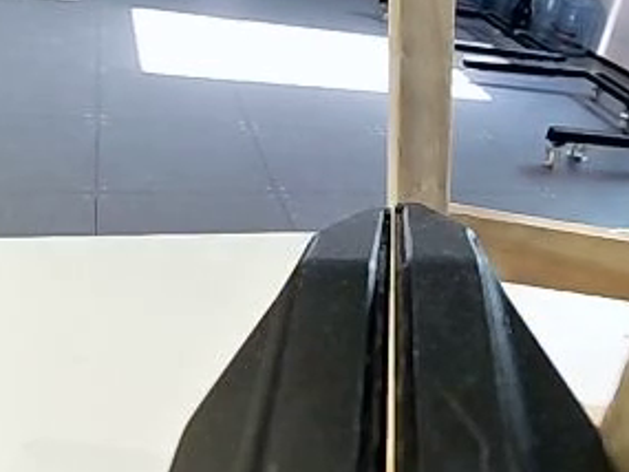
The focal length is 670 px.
distance from camera to the surface at [623, 411] (cm)? Roughly is fine. Format: JSON
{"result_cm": 6}
How far back from the lens is the surface at [47, 358] (cm)? Roughly is fine. Format: JSON
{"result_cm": 35}
I want to know how far the surface at [332, 274] is from the camera. (in cm) Roughly is fine. Format: JSON
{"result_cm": 7}
Give me the depth of the surface at [137, 298]. (in cm) Roughly is fine. Format: JSON
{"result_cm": 40}
Please determine how far apart the surface at [193, 283] and the surface at [623, 411] are. (in cm) Roughly is fine. Format: JSON
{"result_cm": 36}
Is it more than 3 cm from the camera to the surface at [614, 453]? Format: JSON
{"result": true}
Range to the surface at [80, 290] (cm)? Roughly is fine. Format: JSON
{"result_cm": 40}
How far is the surface at [614, 453] from the surface at [332, 274] (cm)? Roughly is fine. Format: JSON
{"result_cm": 3}
